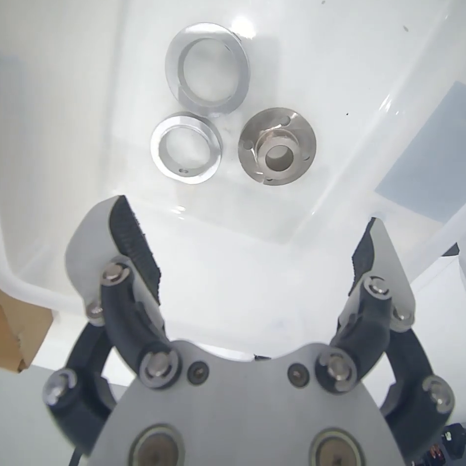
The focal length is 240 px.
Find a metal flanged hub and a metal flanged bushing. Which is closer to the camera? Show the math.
Metal flanged hub: at (278, 141), depth ≈ 14.9 cm
Metal flanged bushing: at (197, 32), depth ≈ 12.6 cm
Depths: 12.6 < 14.9
Closer to the camera: metal flanged bushing
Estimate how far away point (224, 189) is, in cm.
19.2
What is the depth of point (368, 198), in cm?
19.9
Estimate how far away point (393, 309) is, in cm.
7.9
